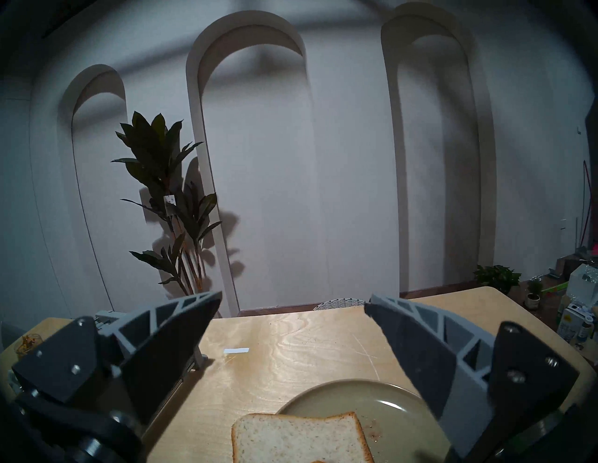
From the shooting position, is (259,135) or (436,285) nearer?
(259,135)

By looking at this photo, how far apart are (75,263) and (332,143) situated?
2.379 metres

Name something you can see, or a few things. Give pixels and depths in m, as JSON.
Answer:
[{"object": "bread", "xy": [301, 440], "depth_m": 0.187}, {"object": "small white strip", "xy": [236, 351], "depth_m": 0.371}]

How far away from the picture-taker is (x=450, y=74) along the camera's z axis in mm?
1466

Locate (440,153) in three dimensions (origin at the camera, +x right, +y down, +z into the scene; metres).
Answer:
(1.089, -0.599, 1.604)

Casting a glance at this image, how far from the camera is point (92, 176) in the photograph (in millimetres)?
1693

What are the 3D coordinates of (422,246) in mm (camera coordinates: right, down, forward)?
(1010, 117, 1763)

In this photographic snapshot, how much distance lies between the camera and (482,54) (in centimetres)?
124.1

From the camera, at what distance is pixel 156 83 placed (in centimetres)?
135.6

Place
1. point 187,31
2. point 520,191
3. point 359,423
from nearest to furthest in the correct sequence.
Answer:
point 359,423 < point 187,31 < point 520,191

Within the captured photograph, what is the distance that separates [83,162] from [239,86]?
153.3cm

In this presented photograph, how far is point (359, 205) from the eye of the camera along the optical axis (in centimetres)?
152.0

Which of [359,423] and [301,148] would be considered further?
[301,148]

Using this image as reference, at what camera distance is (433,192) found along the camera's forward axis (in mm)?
1669

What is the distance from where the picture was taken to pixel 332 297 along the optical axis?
66.11 inches

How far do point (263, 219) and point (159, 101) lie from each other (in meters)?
1.099

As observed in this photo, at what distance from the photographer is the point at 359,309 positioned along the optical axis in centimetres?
44.3

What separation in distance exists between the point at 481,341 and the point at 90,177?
8.247 ft
